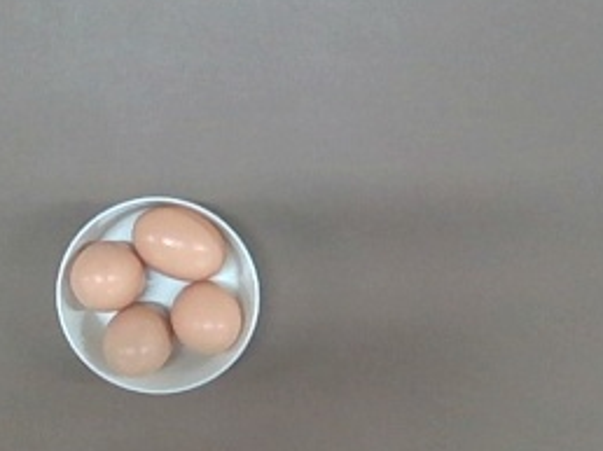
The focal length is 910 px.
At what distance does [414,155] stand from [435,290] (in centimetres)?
8.9

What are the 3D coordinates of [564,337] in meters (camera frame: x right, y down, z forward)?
(0.172, 0.074, 0.602)

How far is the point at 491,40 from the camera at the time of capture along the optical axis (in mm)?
565

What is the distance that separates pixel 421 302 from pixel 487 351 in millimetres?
56

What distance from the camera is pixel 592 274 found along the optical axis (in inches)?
23.46

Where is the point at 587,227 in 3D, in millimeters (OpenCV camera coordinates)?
(182, 2, 590)

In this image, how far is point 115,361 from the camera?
0.529 m

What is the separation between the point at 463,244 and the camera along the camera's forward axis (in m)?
0.586

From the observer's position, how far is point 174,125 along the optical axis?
1.829ft

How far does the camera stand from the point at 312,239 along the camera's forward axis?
0.577m

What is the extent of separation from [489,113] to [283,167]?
13.2cm

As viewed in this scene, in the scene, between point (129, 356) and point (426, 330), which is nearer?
point (129, 356)

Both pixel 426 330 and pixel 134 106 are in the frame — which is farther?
pixel 426 330

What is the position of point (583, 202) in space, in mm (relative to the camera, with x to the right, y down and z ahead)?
(178, -14, 587)

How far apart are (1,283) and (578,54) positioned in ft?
1.274

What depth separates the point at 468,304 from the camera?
59.3 centimetres

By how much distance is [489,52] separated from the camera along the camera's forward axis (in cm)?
56.6

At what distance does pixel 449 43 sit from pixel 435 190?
0.298 feet

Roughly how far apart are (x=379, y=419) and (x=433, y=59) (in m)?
0.235

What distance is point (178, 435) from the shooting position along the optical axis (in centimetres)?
59.3

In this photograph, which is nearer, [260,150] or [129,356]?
[129,356]
